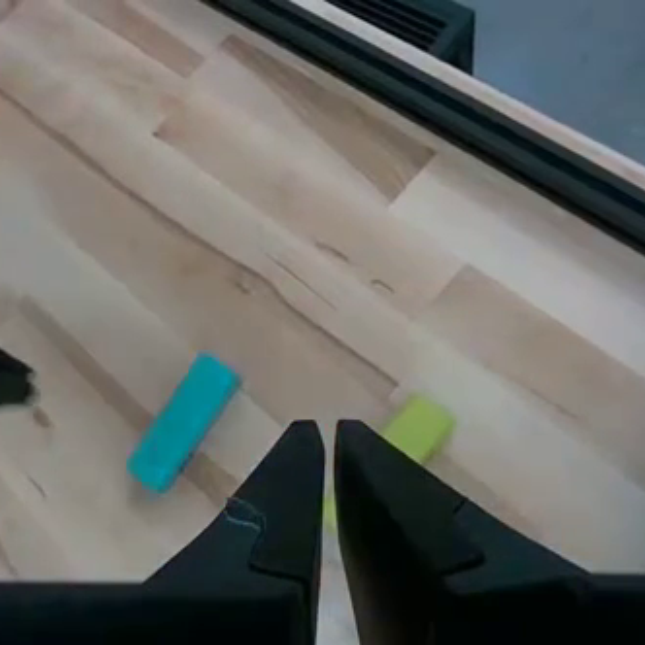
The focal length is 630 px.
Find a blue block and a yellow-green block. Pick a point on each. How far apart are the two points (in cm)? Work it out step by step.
Blue block: at (175, 434), depth ≈ 33.8 cm
Yellow-green block: at (418, 430), depth ≈ 30.6 cm
Gap across the image ≈ 12.3 cm
Depth gap = 33.8 - 30.6 = 3.2 cm
Total distance = sqrt(gap across the image^2 + depth gap^2) = sqrt(12.3^2 + 3.2^2) = 12.7 cm
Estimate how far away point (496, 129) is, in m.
0.341
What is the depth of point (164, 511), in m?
0.341
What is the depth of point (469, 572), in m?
0.060
